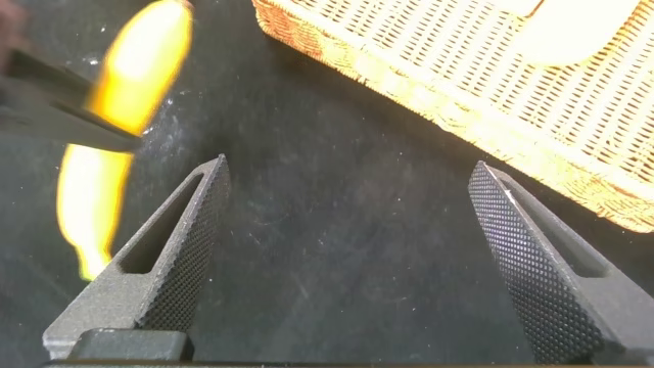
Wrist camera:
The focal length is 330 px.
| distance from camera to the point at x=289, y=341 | 28.2 centimeters |
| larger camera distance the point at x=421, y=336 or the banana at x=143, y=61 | the point at x=421, y=336 |
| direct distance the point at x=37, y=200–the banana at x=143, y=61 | 23.0 centimeters |
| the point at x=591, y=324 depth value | 6.7 centimeters |
